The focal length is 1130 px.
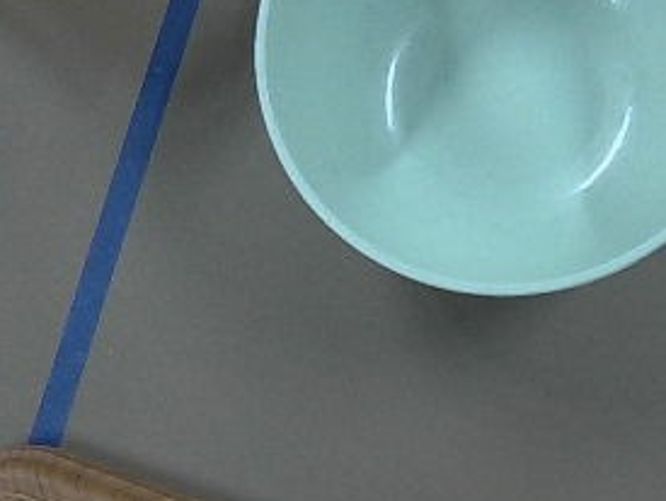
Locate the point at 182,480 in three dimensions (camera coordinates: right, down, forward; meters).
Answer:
(-0.046, 0.070, 0.349)

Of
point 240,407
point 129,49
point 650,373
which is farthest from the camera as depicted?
point 129,49

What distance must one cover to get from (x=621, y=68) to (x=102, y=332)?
180 millimetres

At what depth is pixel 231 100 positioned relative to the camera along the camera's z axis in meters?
0.366

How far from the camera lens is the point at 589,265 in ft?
0.930

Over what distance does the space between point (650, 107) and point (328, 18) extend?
96mm

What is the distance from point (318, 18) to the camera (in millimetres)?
320

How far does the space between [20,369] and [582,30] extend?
0.204 meters

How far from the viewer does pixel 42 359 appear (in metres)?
0.365

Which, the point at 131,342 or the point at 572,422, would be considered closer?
the point at 572,422

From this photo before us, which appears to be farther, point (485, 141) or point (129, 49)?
point (129, 49)

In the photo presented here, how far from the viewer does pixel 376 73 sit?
1.119 ft

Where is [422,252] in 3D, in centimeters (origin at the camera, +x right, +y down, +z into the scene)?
(2.4, 0.1, 29.9)

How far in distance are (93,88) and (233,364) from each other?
10.2cm

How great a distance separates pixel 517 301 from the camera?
0.337m

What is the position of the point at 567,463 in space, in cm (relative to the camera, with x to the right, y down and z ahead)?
(6.9, 6.3, 32.7)

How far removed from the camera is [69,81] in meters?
0.378

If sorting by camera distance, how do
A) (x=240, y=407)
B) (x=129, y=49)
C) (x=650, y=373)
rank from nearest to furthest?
(x=650, y=373) < (x=240, y=407) < (x=129, y=49)

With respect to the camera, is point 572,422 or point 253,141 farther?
point 253,141

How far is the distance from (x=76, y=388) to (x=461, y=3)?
16.9 centimetres

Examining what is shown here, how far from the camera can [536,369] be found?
33.3cm

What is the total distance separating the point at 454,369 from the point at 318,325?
0.145 feet

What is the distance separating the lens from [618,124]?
329 mm
